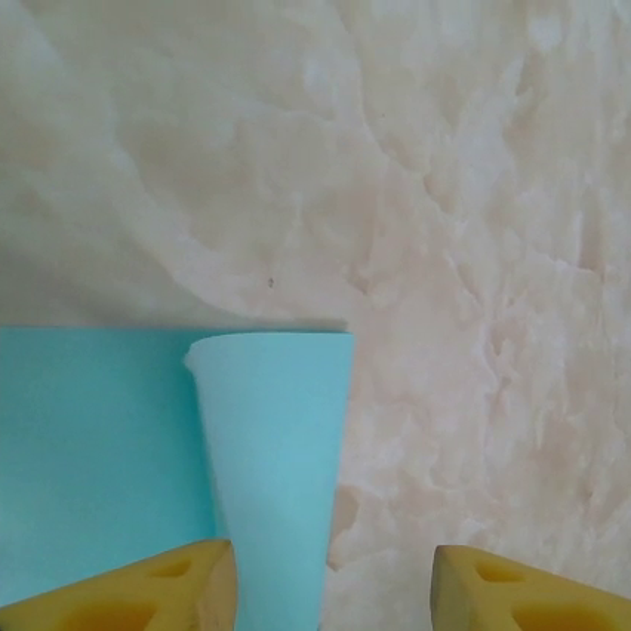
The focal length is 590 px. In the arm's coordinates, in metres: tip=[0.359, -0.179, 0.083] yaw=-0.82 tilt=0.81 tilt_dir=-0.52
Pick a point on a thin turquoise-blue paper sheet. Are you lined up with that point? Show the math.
Thin turquoise-blue paper sheet: at (134, 455)
Going straight down, the gripper lands at: (135, 454)
Error right in the picture ≈ 0.000 m
Error up in the picture ≈ 0.000 m
Picture right, in the arm's axes = (cos(yaw), sin(yaw)) = (cos(-0.82), sin(-0.82)) = (0.682, -0.731)
Picture up, in the arm's axes = (-sin(yaw), cos(yaw)) = (0.731, 0.682)
Move = error right * picture right + error up * picture up = 0.000 * (0.682, -0.731) + 0.000 * (0.731, 0.682) = (0.000, 0.000) m
Goal = tip + move = (0.359, -0.179) + (0.000, 0.000) = (0.359, -0.179) m
Distance to move = sqrt(0.000^2 + 0.000^2) = 0.000 m
Lined up (within 0.02 m)? 0.000 < 0.02, so yes
